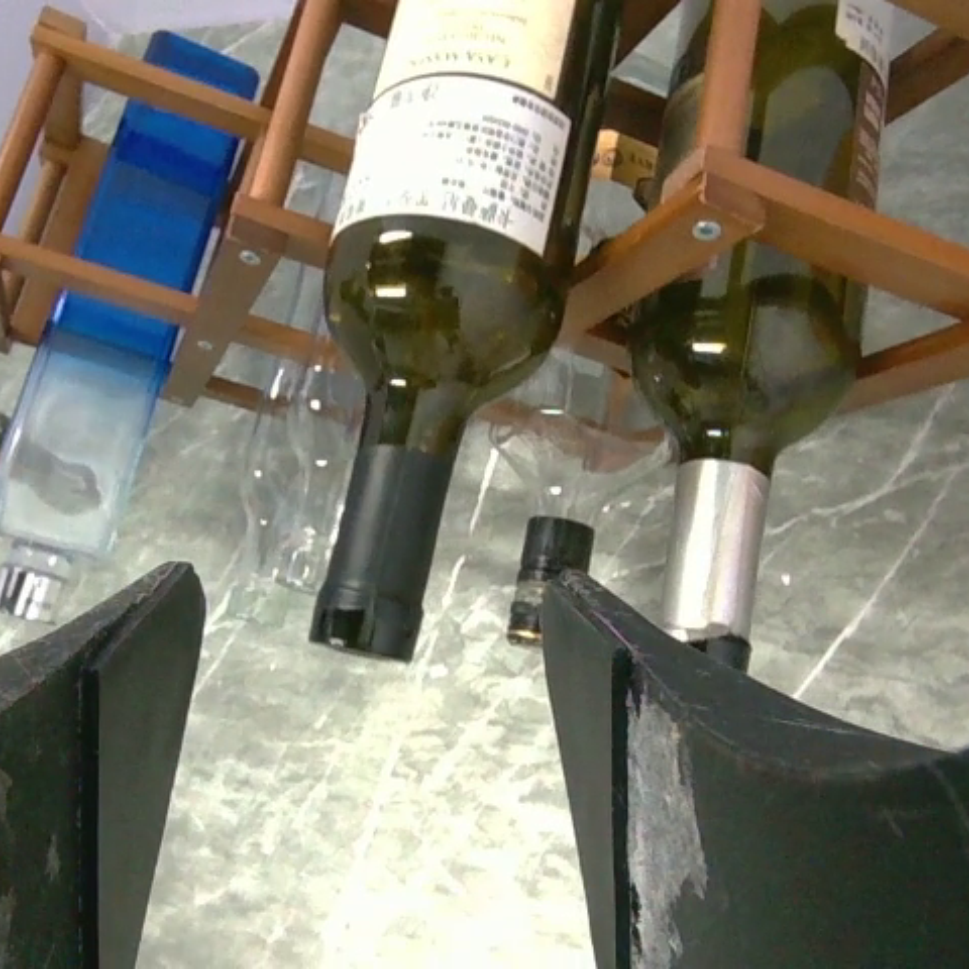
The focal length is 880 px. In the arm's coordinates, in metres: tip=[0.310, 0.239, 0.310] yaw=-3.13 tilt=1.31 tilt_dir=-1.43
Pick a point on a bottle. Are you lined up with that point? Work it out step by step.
Bottle: pixel (463, 196)
Where the gripper would land if lowered straight down: (683, 758)
Offset right in the image: about 0.001 m
Offset up in the image: about 0.123 m
Image right, in the arm's axes = (cos(yaw), sin(yaw)) = (cos(-3.13), sin(-3.13)) = (-1.000, -0.012)
Image up, in the arm's axes = (-sin(yaw), cos(yaw)) = (0.012, -1.000)
Move = offset right * image right + offset up * image up = 0.001 * (-1.000, -0.012) + 0.123 * (0.012, -1.000) = (0.000, -0.123) m
Target = tip + move = (0.310, 0.239) + (0.000, -0.123) = (0.310, 0.116) m
Distance to move = sqrt(0.000^2 + (-0.123)^2) = 0.123 m
Lined up (within 0.02 m)? 0.123 >= 0.02, so no
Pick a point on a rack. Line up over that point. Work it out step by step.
Rack: pixel (731, 202)
Where the gripper would land if lowered straight down: (683, 758)
Offset right in the image: about 0.066 m
Offset up in the image: about 0.113 m
Image right, in the arm's axes = (cos(yaw), sin(yaw)) = (cos(-3.13), sin(-3.13)) = (-1.000, -0.012)
Image up, in the arm's axes = (-sin(yaw), cos(yaw)) = (0.012, -1.000)
Move = offset right * image right + offset up * image up = 0.066 * (-1.000, -0.012) + 0.113 * (0.012, -1.000) = (-0.065, -0.114) m
Target = tip + move = (0.310, 0.239) + (-0.065, -0.114) = (0.245, 0.125) m
Distance to move = sqrt((-0.065)^2 + (-0.114)^2) = 0.131 m
Lined up before moving (within 0.02 m)? 0.131 >= 0.02, so no
